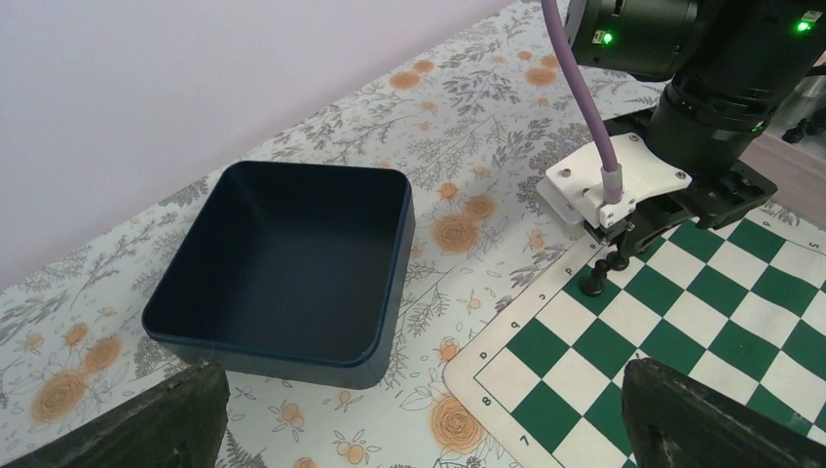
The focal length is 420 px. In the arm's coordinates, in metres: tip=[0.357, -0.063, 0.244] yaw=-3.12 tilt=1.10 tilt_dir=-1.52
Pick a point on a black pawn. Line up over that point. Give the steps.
Black pawn: at (592, 282)
Spot straight below the gripper: below the image
Offset right in the image: about 0.130 m
Offset up in the image: about 0.153 m
Image right, in the arm's axes = (cos(yaw), sin(yaw)) = (cos(-3.12), sin(-3.12)) = (-1.000, -0.022)
Image up, in the arm's axes = (-sin(yaw), cos(yaw)) = (0.022, -1.000)
Move = offset right * image right + offset up * image up = 0.130 * (-1.000, -0.022) + 0.153 * (0.022, -1.000) = (-0.127, -0.156) m
New position = tip + move = (0.357, -0.063) + (-0.127, -0.156) = (0.230, -0.219) m
Distance to move = sqrt((-0.127)^2 + (-0.156)^2) = 0.201 m
Lined up to begin with (within 0.02 m)? 0.201 >= 0.02, so no
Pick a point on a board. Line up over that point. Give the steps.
Board: at (712, 306)
Spot straight below the gripper: below the image
Offset right in the image: about 0.228 m
Offset up in the image: about 0.133 m
Image right, in the arm's axes = (cos(yaw), sin(yaw)) = (cos(-3.12), sin(-3.12)) = (-1.000, -0.022)
Image up, in the arm's axes = (-sin(yaw), cos(yaw)) = (0.022, -1.000)
Move = offset right * image right + offset up * image up = 0.228 * (-1.000, -0.022) + 0.133 * (0.022, -1.000) = (-0.225, -0.138) m
New position = tip + move = (0.357, -0.063) + (-0.225, -0.138) = (0.132, -0.201) m
Distance to move = sqrt((-0.225)^2 + (-0.138)^2) = 0.264 m
Lined up to begin with (within 0.02 m)? 0.264 >= 0.02, so no
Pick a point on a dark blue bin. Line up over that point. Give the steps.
Dark blue bin: at (277, 297)
Spot straight below the gripper: below the image
Offset right in the image: about -0.147 m
Offset up in the image: about 0.158 m
Image right, in the arm's axes = (cos(yaw), sin(yaw)) = (cos(-3.12), sin(-3.12)) = (-1.000, -0.022)
Image up, in the arm's axes = (-sin(yaw), cos(yaw)) = (0.022, -1.000)
Move = offset right * image right + offset up * image up = -0.147 * (-1.000, -0.022) + 0.158 * (0.022, -1.000) = (0.150, -0.155) m
New position = tip + move = (0.357, -0.063) + (0.150, -0.155) = (0.507, -0.218) m
Distance to move = sqrt(0.150^2 + (-0.155)^2) = 0.216 m
Lined up to begin with (within 0.02 m)? 0.216 >= 0.02, so no
